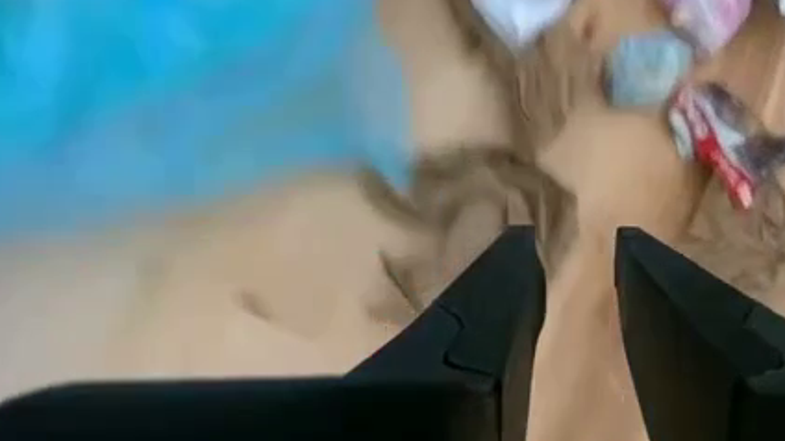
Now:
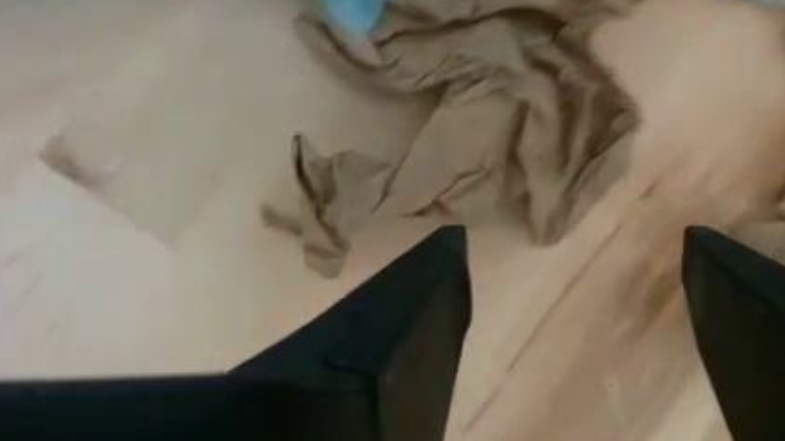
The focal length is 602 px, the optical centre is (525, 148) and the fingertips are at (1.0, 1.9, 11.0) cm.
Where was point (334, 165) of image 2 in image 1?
[406, 262]
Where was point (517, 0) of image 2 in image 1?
[487, 149]
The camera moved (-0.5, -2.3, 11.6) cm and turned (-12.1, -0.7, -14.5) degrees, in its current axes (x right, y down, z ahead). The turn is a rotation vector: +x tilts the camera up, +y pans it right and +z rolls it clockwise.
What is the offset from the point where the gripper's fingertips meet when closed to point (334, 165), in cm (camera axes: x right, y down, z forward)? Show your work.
Match in image 1: (406, 262)
Lens distortion: small
Corrected for the turn = (406, 262) rotated by (12.1, 0.7, 14.5) degrees = (406, 103)
Parallax in x = 406 − 334 = 72 px
Pixels from centre = 406 − 525 = -119 px
Depth = (focal length × move right − pixels from centre × move ahead) / parallax = (602 × (-0.5) − (-119) × 11.6) / 72 = (-301 − (-1380.4)) / 72 = 1079.4 / 72 = 15.0 cm
Right of the camera = (x − centre x) × depth / focal length = (334 − 525) × 15.0 / 602 = -4.8 cm
Down from the camera = (y − centre y) × depth / focal length = (165 − 148) × 15.0 / 602 = 0.4 cm
From the fingertips = (right, down, depth) − fingertips = (-4.8, 0.4, 15.0) − (1.0, 1.9, 11.0) = (-5.8, -1.5, 4.0) cm
Between the fingers? no
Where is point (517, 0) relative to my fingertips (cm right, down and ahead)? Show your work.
Match in image 1: (487, 149)
Lens distortion: small
Corrected for the turn = (487, 149) rotated by (12.1, 0.7, 14.5) degrees = (511, 12)
Parallax in y = 12 − 0 = 12 px
Pixels from centre = 12 − 148 = -136 px
Depth = (focal length × move down − pixels from centre × move ahead) / parallax = (602 × (-2.3) − (-136) × 11.6) / 12 = (-1384.6 − (-1577.6)) / 12 = 193 / 12 = 16.1 cm
Right of the camera = (x − centre x) × depth / focal length = (517 − 525) × 16.1 / 602 = -0.2 cm
Down from the camera = (y − centre y) × depth / focal length = (0 − 148) × 16.1 / 602 = -4.0 cm
From the fingertips = (right, down, depth) − fingertips = (-0.2, -4.0, 16.1) − (1.0, 1.9, 11.0) = (-1.2, -5.9, 5.1) cm
Between the fingers? no
